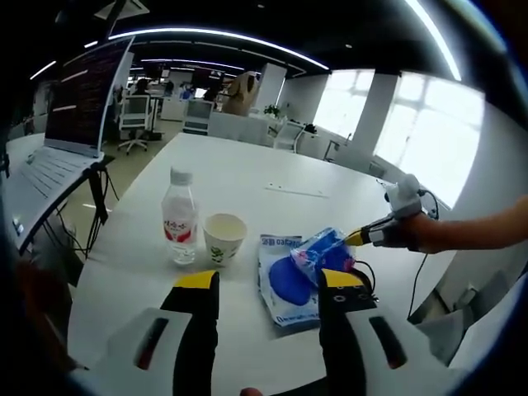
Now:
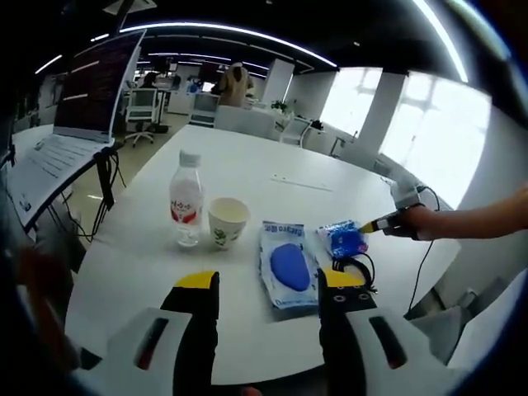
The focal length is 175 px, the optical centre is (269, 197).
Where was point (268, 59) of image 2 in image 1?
[260, 64]
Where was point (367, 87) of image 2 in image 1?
[360, 88]
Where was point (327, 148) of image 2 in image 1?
[321, 151]
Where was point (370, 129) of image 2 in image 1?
[364, 131]
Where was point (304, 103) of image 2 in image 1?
[297, 107]
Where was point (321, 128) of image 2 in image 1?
[314, 131]
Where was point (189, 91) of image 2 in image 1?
[182, 97]
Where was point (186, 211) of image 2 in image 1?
[180, 231]
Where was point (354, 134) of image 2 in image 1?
[348, 137]
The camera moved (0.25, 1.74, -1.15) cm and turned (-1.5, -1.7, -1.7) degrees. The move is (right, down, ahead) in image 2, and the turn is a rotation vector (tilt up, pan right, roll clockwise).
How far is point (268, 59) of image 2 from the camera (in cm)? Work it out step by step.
Same point in image 1: (260, 64)
Lens distortion: too large to triangulate
Depth: about 495.7 cm
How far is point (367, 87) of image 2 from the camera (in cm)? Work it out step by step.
Same point in image 1: (360, 88)
Lens distortion: too large to triangulate
Depth: about 279.2 cm
